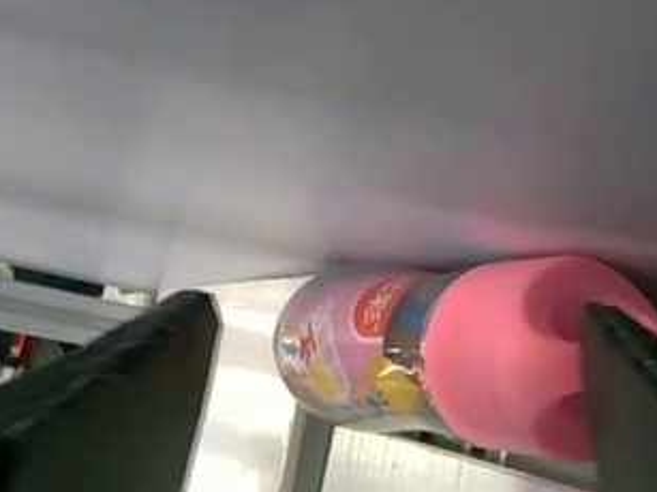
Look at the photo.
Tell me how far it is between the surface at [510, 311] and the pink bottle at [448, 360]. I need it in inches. 0.8
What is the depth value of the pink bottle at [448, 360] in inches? 6.9
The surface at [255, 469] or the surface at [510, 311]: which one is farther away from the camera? surface at [255, 469]
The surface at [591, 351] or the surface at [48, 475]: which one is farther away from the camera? surface at [591, 351]
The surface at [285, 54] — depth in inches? 4.1
